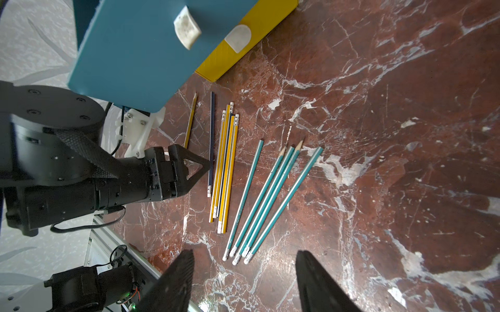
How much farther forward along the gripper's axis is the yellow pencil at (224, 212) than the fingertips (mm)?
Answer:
Approximately 159 millimetres
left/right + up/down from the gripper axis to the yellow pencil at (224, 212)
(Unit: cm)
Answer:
3.4 centimetres to the left, then 11.9 centimetres down
